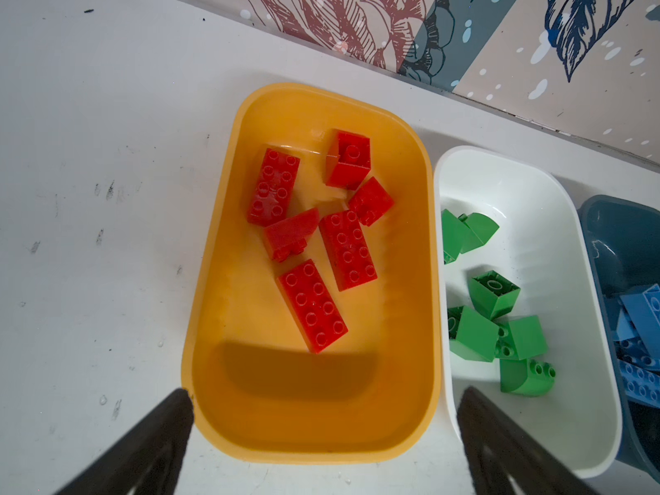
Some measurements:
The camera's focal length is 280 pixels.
Please indicate whether the robot's gripper is to the left or right of the white tub at (535,250) in the image.
left
Is the green hollow-backed plastic brick at (527,377) positioned on the left of my jaws? (Y/N)
N.
For reaching the green hollow-backed plastic brick at (527,377), does the white tub at (535,250) go up or down in the picture?
down
